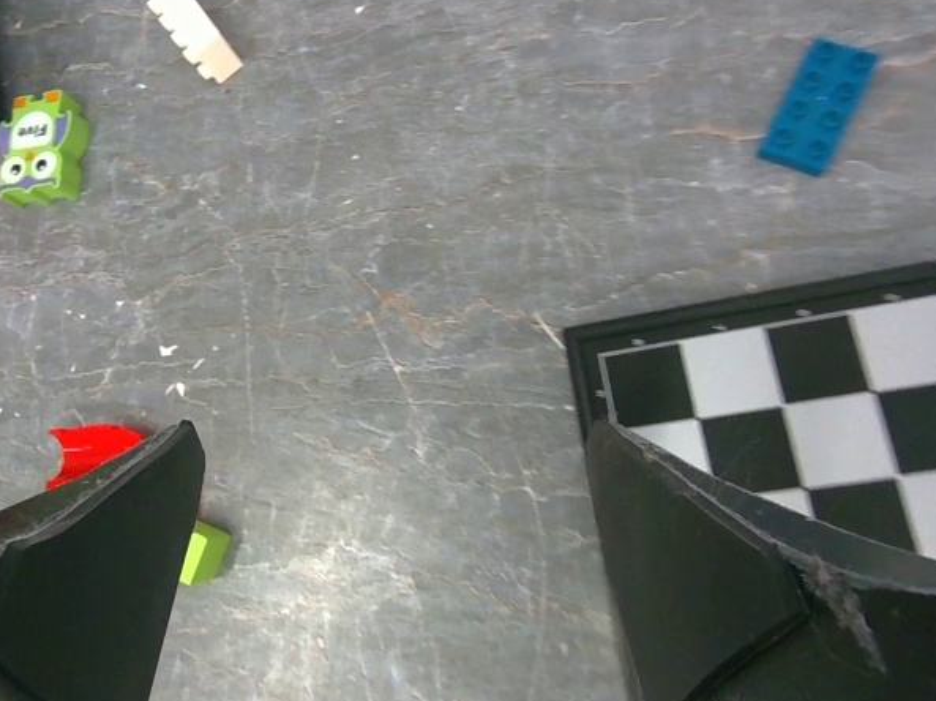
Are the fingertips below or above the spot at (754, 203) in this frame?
The fingertips appear below the spot at (754, 203) in the frame.
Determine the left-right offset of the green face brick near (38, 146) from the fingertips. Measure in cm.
Should be 22.6 centimetres left.
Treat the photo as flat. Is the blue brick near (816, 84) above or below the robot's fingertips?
In the photo, the blue brick near (816, 84) is above the robot's fingertips.
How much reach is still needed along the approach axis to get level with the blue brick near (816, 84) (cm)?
Looks like 22.7 centimetres.
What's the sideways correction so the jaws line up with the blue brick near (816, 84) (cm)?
Probably 20.1 centimetres right.
